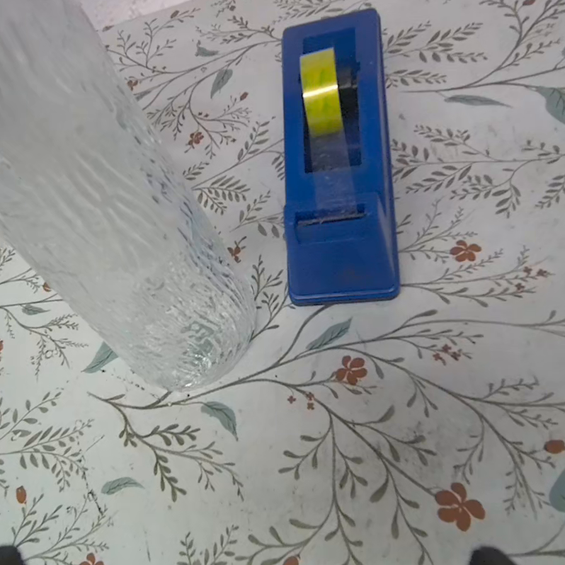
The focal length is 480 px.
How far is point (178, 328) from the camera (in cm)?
22.2
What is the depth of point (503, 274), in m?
0.254
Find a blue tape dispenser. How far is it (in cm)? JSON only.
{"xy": [340, 190], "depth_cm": 22.3}
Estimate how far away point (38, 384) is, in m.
0.305
